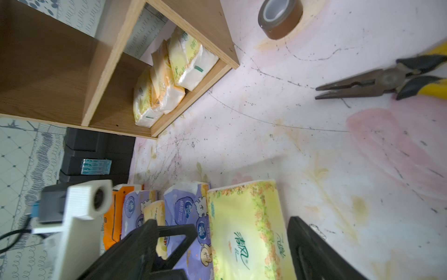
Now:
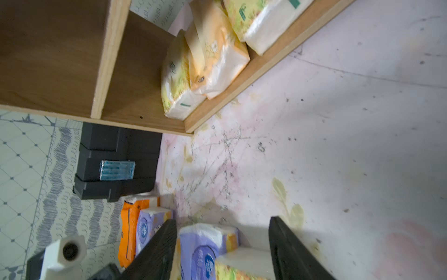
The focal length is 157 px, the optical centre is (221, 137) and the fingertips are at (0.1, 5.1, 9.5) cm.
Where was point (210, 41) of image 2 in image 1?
[162, 81]
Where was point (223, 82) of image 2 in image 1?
[171, 105]
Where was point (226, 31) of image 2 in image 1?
[168, 78]
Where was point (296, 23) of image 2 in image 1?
[206, 77]
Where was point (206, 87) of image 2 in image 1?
[160, 108]
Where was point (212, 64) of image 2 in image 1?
[163, 95]
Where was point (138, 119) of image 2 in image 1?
[115, 126]
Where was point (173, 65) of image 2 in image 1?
[141, 90]
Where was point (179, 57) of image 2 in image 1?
[145, 85]
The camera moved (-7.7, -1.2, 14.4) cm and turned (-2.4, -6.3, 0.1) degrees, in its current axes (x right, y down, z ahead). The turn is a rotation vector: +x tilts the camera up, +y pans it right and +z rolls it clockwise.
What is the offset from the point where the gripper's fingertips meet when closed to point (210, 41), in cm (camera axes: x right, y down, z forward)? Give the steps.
Match in image 1: (162, 81)
Lens distortion: small
With the camera's turn undone = (162, 81) rotated by (2.4, 6.3, -0.1) degrees = (180, 76)
Shift in y = 76 − 41 = 35 px
Pixels from centre = 76 − 137 = -61 px
Depth = (focal length × move down − pixels from centre × move ahead) / shift = (157 × (-1.2) − (-61) × 14.4) / 35 = (-188.4 − (-878.4)) / 35 = 690 / 35 = 19.7 cm
Right of the camera ≈ -1.3 cm
Down from the camera ≈ -11.2 cm
From the fingertips = (right, down, depth) − fingertips = (-1.3, -11.2, 19.7) − (0.1, 5.1, 9.5) = (-1.4, -16.3, 10.2) cm
Is that point where the fingertips would close? no
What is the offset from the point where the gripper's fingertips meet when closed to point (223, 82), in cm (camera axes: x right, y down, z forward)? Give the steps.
Match in image 1: (171, 105)
Lens distortion: small
With the camera's turn undone = (171, 105) rotated by (2.4, 6.3, -0.1) degrees = (189, 99)
Shift in x = 189 − 223 = -34 px
Pixels from centre = 189 − 221 = -32 px
Depth = (focal length × move right − pixels from centre × move ahead) / shift = (157 × (-7.7) − (-32) × 14.4) / (-34) = (-1208.9 − (-460.8)) / (-34) = -748.1 / (-34) = 22.0 cm
Right of the camera ≈ 0.3 cm
Down from the camera ≈ -7.1 cm
From the fingertips = (right, down, depth) − fingertips = (0.3, -7.1, 22.0) − (0.1, 5.1, 9.5) = (0.2, -12.2, 12.5) cm
Is that point where the fingertips would close? no
